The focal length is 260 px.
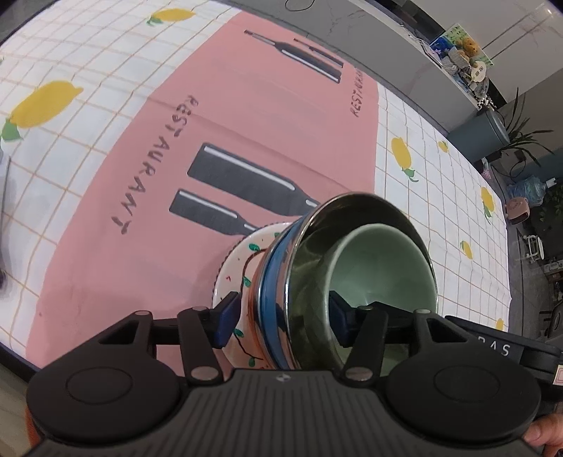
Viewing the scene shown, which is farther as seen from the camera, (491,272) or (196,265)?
(491,272)

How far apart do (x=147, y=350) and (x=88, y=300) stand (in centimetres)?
15.4

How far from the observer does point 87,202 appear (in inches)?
7.33

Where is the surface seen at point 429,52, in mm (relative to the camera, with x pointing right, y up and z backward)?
(869, 1074, -1081)

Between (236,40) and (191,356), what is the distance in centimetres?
41.4

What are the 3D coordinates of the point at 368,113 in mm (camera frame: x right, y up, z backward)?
(141, 198, -380)

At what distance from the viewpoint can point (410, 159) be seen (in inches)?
15.47

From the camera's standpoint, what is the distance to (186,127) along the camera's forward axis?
246 millimetres

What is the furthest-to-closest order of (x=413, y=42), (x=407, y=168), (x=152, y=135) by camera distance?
(x=413, y=42)
(x=407, y=168)
(x=152, y=135)

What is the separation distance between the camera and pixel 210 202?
23.6 cm

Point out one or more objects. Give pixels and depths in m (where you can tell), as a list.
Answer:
- lemon-print checked tablecloth (88, 70): 0.209 m
- white painted ceramic plate (239, 257): 0.206 m
- pale green ceramic bowl (384, 267): 0.167 m
- blue band (270, 298)
- pink printed placemat (246, 123): 0.276 m

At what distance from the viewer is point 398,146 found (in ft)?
1.279

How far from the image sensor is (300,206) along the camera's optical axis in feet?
0.900

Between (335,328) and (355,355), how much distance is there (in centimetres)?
4.7

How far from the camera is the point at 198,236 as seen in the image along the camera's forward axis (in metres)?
0.223

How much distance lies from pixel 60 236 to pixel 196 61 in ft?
0.867

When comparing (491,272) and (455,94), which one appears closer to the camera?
(491,272)

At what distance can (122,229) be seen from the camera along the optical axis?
0.641 feet
